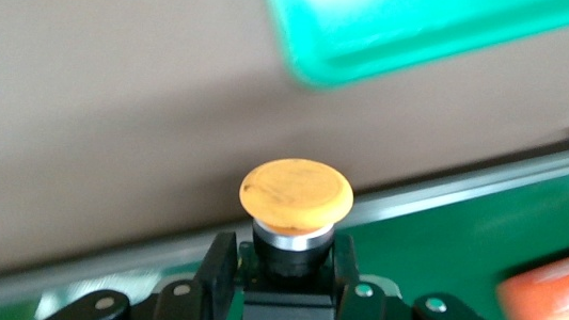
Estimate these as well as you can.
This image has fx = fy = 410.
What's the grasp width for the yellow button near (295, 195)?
39 mm.
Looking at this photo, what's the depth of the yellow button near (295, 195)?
145 mm.
